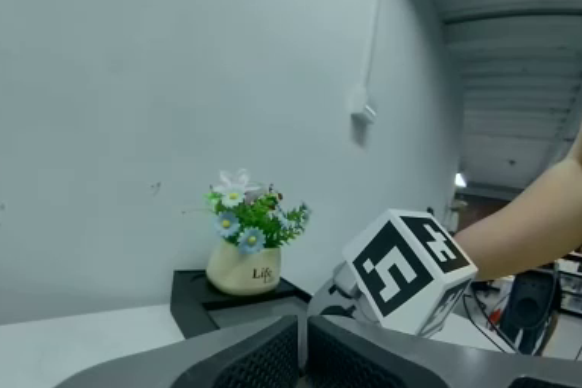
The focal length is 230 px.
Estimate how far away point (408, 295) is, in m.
0.140
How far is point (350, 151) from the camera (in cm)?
71.2
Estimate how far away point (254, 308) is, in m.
0.347
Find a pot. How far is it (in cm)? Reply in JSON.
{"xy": [249, 259], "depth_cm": 33.6}
